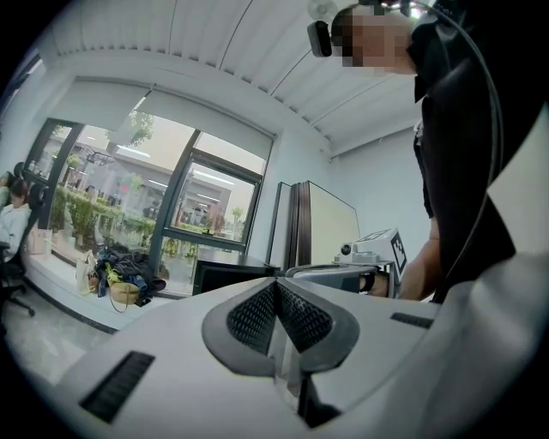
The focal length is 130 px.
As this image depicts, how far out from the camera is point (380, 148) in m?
1.364

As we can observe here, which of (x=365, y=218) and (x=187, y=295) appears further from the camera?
(x=365, y=218)

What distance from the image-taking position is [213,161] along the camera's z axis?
126.0cm

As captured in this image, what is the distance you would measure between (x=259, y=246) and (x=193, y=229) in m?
0.687

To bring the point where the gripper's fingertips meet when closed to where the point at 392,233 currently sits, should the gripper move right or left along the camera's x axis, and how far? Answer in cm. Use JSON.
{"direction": "right", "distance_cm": 15.9}

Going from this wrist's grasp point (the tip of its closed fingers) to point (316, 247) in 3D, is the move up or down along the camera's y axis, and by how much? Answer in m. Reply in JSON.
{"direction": "down", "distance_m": 0.178}

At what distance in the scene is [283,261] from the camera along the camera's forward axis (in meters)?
1.133

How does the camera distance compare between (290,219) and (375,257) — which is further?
(290,219)

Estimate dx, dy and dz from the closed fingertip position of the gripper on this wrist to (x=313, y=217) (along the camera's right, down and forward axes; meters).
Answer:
(0.295, -0.049, 0.907)

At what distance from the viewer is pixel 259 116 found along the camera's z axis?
4.490ft

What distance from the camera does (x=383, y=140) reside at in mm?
1335

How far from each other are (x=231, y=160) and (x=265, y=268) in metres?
1.298

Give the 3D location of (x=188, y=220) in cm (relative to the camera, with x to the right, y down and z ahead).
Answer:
(-86.7, 3.9, 114.2)

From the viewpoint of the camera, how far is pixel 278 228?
3.948 ft

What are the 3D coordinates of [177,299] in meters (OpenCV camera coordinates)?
(-0.988, 0.832, 0.978)

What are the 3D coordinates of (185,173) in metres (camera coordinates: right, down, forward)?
(-0.911, -0.438, 1.121)

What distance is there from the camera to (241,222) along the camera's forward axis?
4.730ft

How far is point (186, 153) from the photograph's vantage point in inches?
42.44

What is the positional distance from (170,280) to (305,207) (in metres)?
1.478

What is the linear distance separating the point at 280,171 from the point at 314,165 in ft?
2.079

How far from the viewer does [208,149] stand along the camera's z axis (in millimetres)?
1268

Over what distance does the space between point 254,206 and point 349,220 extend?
1.113 metres

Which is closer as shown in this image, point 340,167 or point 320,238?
point 320,238

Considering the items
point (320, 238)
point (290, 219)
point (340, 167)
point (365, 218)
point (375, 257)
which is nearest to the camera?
point (375, 257)

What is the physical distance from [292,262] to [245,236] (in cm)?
64.7

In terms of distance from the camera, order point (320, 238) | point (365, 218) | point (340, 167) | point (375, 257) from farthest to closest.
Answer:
1. point (340, 167)
2. point (365, 218)
3. point (320, 238)
4. point (375, 257)

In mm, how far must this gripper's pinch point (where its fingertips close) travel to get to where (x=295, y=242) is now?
975
